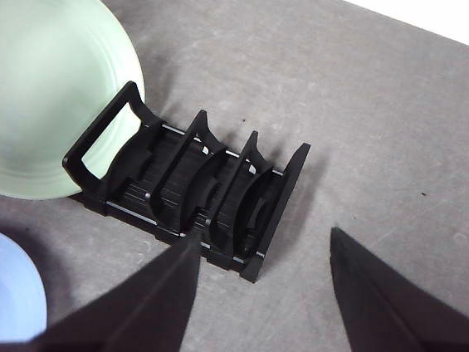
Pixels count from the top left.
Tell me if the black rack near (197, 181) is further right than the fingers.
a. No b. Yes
a. No
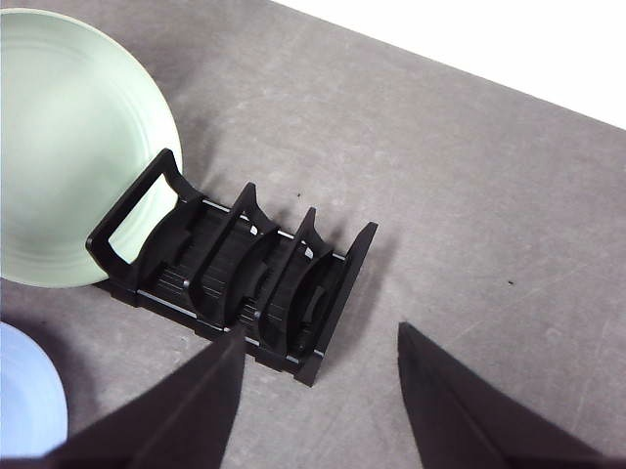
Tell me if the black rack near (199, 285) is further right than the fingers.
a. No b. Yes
a. No
